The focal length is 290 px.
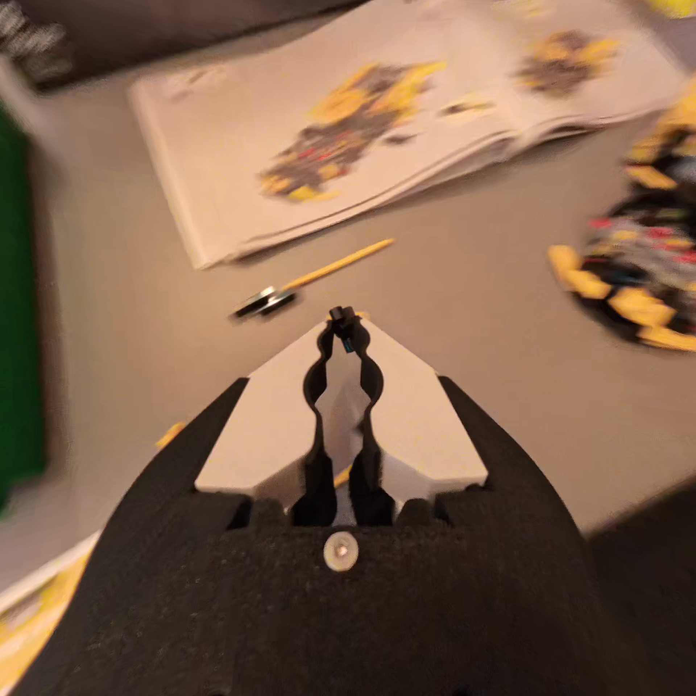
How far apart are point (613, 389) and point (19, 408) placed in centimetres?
37.0

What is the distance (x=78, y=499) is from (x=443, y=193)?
0.33 meters

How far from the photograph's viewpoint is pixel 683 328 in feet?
0.67

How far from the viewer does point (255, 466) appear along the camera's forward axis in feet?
0.22

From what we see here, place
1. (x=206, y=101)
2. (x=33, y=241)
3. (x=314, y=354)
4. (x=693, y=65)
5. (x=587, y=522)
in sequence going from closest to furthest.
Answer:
(x=314, y=354)
(x=587, y=522)
(x=33, y=241)
(x=206, y=101)
(x=693, y=65)

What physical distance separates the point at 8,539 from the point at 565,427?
33.6 cm

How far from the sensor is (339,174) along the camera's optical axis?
0.774 feet

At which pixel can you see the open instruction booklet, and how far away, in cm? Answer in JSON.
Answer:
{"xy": [339, 124], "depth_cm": 24.7}

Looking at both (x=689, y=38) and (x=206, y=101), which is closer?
(x=206, y=101)

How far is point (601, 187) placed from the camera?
260mm

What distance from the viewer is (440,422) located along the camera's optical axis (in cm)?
7.9

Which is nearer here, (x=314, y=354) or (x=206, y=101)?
(x=314, y=354)

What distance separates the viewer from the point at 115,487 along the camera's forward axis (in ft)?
0.55

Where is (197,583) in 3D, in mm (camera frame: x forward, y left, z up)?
(46, 24, -37)

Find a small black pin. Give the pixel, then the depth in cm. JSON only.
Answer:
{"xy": [340, 315], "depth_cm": 14.9}

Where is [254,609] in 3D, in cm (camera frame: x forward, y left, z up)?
(4.3, 1.4, -3.9)

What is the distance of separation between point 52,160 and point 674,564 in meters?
0.49

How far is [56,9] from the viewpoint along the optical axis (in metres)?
0.21

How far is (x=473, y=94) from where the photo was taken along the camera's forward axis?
245 mm
